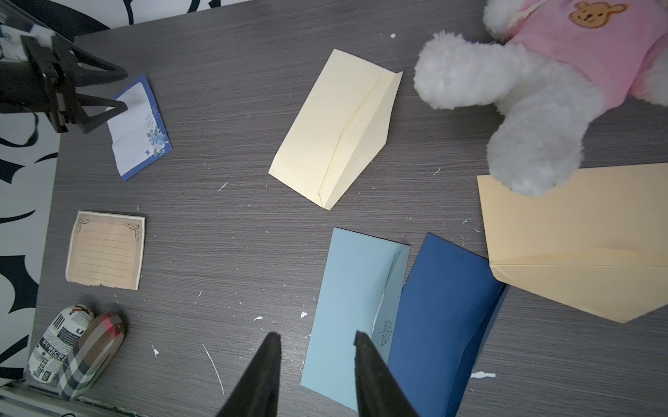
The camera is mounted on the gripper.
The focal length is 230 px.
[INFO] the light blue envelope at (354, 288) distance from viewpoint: 13.1 inches
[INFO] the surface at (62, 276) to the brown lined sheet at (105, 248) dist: 4.8 inches
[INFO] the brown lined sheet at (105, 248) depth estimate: 17.7 inches
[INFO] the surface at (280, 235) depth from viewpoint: 14.6 inches
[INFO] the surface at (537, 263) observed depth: 10.8 inches
